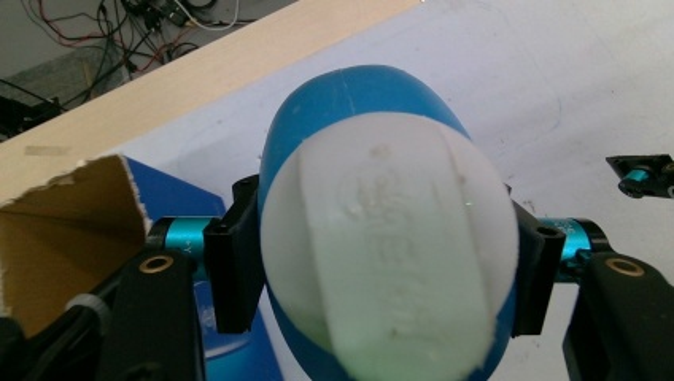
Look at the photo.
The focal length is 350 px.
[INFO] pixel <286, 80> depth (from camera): 40.9 cm
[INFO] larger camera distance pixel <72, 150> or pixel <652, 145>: Pixel <72, 150>
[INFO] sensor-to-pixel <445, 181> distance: 6.2 cm
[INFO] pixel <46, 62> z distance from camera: 125.7 cm
